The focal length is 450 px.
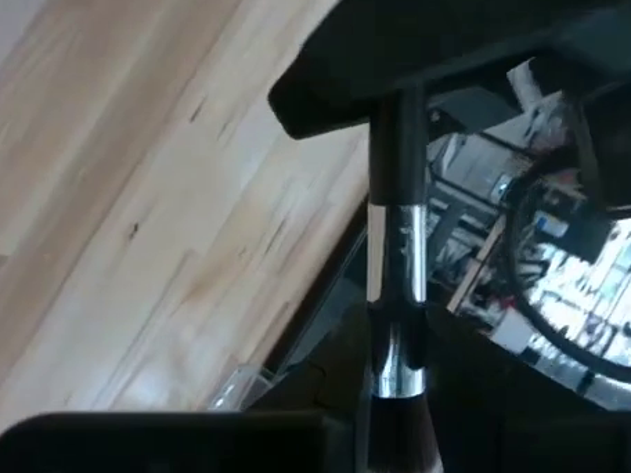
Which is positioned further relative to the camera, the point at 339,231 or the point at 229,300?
the point at 339,231

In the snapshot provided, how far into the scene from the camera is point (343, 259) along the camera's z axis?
54.6cm

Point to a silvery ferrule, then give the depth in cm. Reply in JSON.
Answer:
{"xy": [396, 273], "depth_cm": 9.8}

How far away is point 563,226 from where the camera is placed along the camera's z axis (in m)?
2.973

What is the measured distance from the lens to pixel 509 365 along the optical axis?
0.070 m

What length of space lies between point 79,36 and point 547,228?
129.45 inches

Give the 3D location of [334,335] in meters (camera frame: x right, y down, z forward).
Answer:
(0.004, 0.019, 0.086)

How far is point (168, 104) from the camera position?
9.51 inches

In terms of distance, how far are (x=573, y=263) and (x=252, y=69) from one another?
125.14 inches

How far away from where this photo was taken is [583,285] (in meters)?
2.854

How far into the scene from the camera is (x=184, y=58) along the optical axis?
23.7cm

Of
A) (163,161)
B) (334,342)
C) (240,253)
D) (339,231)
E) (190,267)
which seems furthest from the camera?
(339,231)

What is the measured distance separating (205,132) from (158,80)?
48 mm

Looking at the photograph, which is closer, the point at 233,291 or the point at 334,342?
the point at 334,342

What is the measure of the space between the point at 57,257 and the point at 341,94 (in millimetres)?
204

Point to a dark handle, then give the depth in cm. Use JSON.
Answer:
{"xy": [392, 143], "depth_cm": 9.3}

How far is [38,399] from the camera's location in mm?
270

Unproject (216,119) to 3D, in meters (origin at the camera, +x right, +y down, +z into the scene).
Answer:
(-0.059, -0.070, 0.276)

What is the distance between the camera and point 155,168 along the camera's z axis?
257 mm
